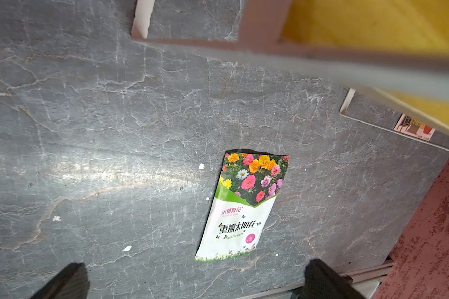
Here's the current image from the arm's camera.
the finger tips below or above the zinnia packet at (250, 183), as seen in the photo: below
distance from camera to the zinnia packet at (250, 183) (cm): 28
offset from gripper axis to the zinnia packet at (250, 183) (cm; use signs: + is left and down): (-7, 8)
